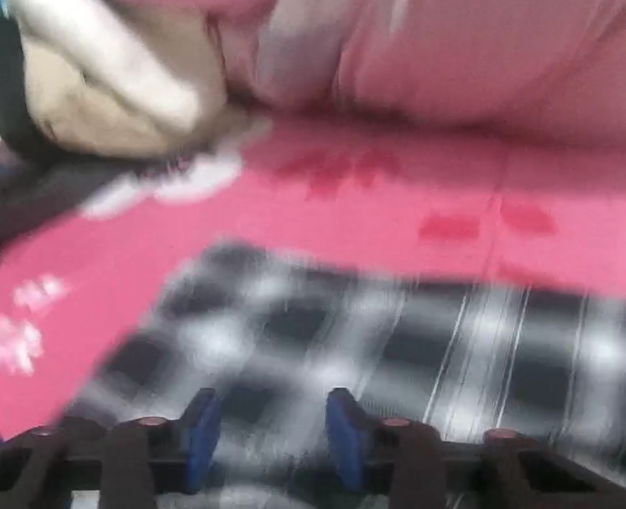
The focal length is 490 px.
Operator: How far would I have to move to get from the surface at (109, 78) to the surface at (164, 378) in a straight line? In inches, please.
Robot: 15
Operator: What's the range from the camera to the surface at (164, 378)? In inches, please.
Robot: 9
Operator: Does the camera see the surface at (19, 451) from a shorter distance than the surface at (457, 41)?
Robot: yes
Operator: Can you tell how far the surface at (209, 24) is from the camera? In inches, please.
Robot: 16
